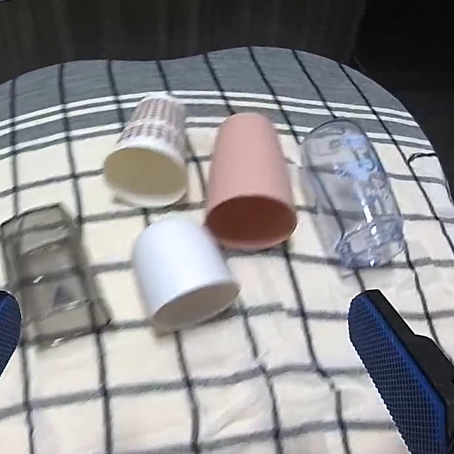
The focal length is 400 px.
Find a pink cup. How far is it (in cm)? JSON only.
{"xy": [252, 212], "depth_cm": 32.4}
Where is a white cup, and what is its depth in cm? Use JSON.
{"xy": [187, 283], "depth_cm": 24.6}
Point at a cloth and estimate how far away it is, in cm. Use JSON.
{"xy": [238, 447], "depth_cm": 23.1}
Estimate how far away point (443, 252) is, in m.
0.323
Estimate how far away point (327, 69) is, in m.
0.493
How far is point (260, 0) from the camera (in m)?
0.919
